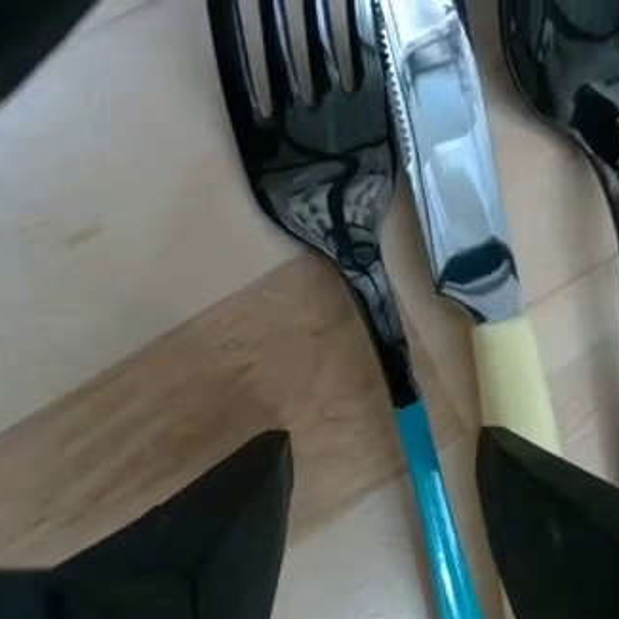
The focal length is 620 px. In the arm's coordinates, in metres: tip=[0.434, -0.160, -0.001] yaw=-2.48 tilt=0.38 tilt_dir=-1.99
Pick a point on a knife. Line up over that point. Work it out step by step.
Knife: at (448, 174)
Spot straight below the gripper: (384, 455)
Offset right in the image ≈ 0.007 m
Offset up in the image ≈ 0.048 m
Image right, in the arm's axes = (cos(yaw), sin(yaw)) = (cos(-2.48), sin(-2.48)) = (-0.789, -0.614)
Image up, in the arm's axes = (-sin(yaw), cos(yaw)) = (0.614, -0.789)
Move = offset right × image right + offset up × image up = 0.007 × (-0.789, -0.614) + 0.048 × (0.614, -0.789) = (0.024, -0.042) m
New position = tip + move = (0.434, -0.160) + (0.024, -0.042) = (0.458, -0.202) m
Length of the move = √(0.024² + (-0.042)²) = 0.048 m
Lined up before the move (within 0.02 m)? 0.048 ≥ 0.02, so no
